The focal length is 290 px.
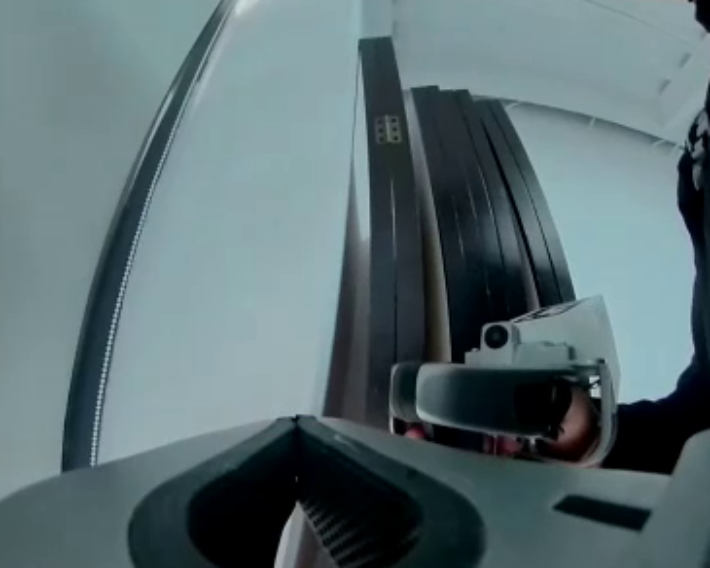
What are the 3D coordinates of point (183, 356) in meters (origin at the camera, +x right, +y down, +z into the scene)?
(-0.174, 0.078, 0.264)

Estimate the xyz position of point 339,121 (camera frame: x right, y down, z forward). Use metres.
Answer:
(-0.013, -0.195, 0.327)

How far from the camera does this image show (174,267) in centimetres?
28.8

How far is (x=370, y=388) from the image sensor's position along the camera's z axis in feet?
1.032

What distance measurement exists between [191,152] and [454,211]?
0.409 m

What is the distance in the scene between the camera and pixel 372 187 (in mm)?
373

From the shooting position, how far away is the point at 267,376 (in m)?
0.259

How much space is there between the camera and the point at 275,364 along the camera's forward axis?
0.262m

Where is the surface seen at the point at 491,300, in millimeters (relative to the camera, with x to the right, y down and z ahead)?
(207, 25, 443)

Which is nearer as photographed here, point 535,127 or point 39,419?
point 39,419

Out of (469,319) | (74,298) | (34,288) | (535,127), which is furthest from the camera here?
(535,127)

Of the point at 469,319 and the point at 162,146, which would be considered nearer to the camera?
the point at 162,146

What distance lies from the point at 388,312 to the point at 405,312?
1.9 cm

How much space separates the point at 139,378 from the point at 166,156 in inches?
11.63

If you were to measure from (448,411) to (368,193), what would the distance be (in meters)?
0.311

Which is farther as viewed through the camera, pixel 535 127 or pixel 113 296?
pixel 535 127

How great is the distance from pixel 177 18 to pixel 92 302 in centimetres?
44.6

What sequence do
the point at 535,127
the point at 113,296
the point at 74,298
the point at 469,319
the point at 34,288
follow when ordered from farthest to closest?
1. the point at 535,127
2. the point at 469,319
3. the point at 113,296
4. the point at 74,298
5. the point at 34,288

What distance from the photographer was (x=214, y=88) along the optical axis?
35.7 cm

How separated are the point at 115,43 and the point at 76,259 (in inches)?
10.80

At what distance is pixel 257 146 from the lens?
0.324 metres

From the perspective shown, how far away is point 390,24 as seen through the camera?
1.204 meters

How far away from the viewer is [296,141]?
1.060 feet
